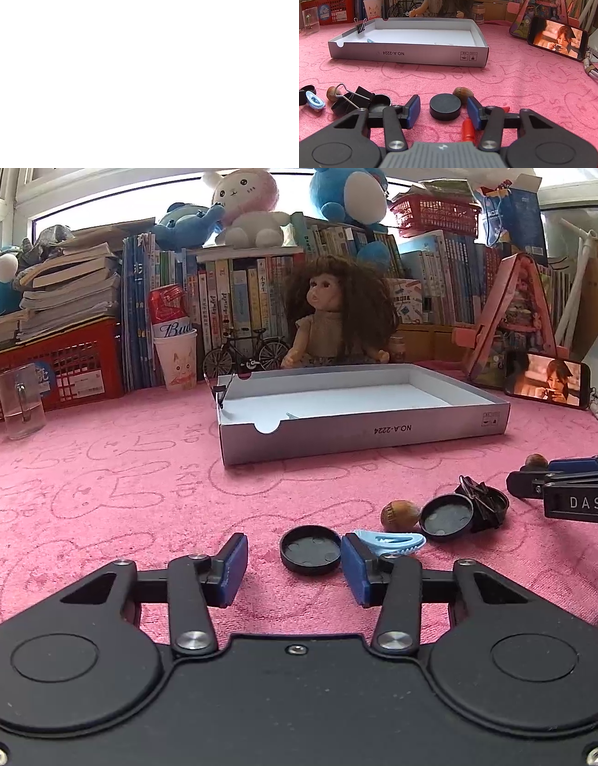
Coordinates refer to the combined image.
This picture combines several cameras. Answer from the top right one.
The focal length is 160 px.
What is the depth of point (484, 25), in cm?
53.6
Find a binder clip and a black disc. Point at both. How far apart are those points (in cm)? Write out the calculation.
Binder clip: at (354, 99), depth ~ 14.2 cm
Black disc: at (445, 109), depth ~ 15.2 cm
Gap across the image ~ 9.3 cm
Depth gap = 15.2 - 14.2 = 1.0 cm
Straight-line distance = sqrt(gap across the image**2 + depth gap**2) = sqrt(9.3**2 + 1.0**2) = 9.4 cm
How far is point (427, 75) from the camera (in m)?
0.230
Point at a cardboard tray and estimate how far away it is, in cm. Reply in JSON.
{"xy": [411, 55], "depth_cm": 25.3}
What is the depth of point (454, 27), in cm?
45.5
